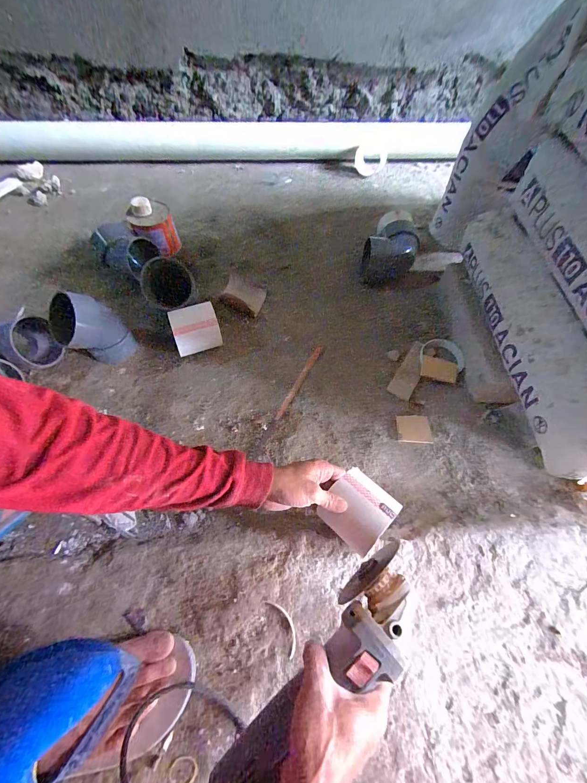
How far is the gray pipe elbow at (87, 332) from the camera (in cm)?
58.7
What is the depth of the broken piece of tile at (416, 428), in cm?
58.9
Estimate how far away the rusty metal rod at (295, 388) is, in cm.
62.4
